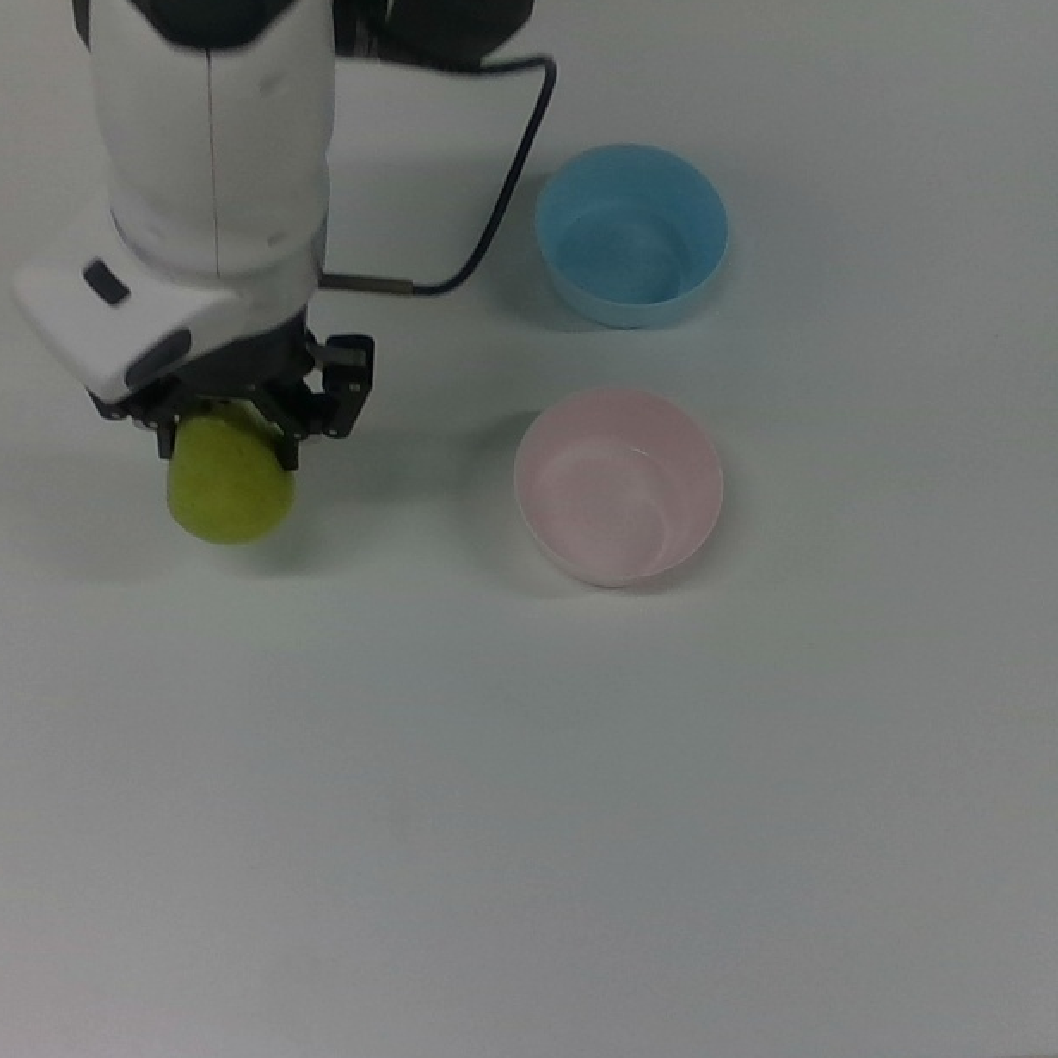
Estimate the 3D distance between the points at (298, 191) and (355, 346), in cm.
15.9
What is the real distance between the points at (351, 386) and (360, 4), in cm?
20.0
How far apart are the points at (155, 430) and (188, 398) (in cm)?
5.9
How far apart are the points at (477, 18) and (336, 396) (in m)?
0.220
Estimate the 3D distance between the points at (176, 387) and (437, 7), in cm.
23.4
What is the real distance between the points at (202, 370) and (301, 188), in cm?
12.7
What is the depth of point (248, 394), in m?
0.729
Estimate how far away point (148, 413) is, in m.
0.765
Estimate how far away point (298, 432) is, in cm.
77.6
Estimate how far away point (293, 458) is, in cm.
80.5
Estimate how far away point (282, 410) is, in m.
0.747
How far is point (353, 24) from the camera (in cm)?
59.8
